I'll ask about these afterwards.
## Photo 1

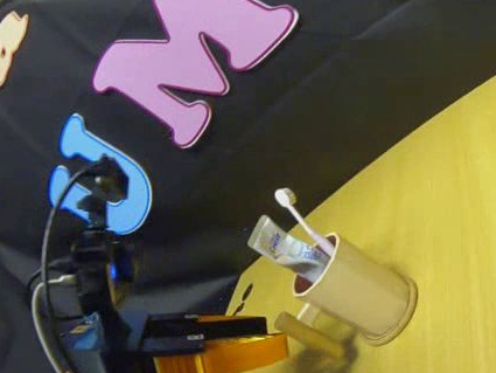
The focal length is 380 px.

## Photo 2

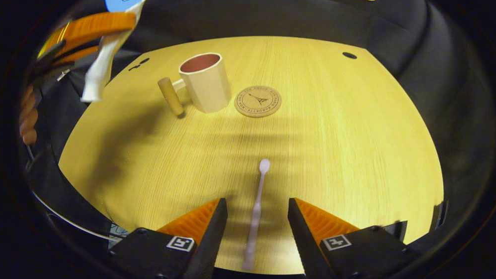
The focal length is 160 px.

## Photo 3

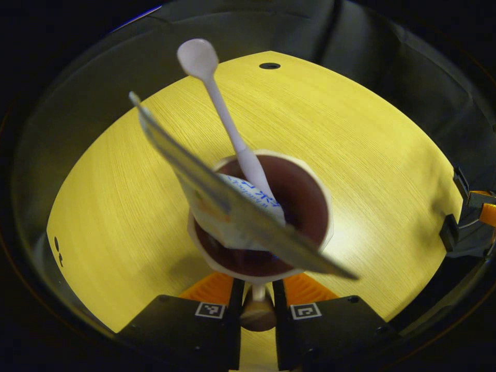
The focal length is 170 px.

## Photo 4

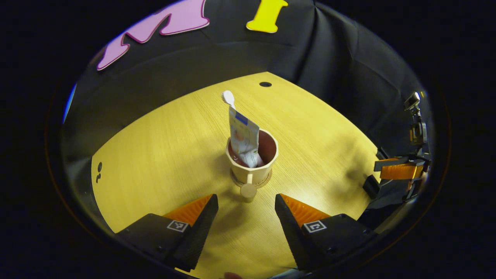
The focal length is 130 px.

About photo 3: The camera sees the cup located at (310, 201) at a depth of 11cm.
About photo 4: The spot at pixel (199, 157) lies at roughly 28cm from the camera.
